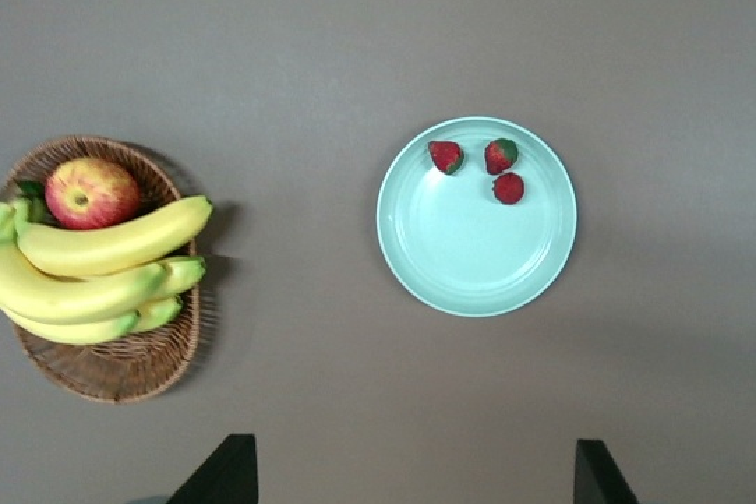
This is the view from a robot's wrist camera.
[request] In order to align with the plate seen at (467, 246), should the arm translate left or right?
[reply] From what I can see, right.
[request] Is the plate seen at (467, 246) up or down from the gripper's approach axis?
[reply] In the end effector's frame, the vertical direction toward the plate seen at (467, 246) is up.
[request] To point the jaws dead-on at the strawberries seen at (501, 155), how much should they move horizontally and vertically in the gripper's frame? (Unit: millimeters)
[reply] To center the strawberries seen at (501, 155) on the tool axis, the gripper moves 58 millimeters to the right and 136 millimeters up.
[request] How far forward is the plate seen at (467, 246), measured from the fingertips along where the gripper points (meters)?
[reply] Close to 0.403 meters.
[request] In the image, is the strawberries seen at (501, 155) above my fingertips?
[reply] Yes.
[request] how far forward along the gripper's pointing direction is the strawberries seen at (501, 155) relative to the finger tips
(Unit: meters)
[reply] 0.365 meters in the pointing direction.
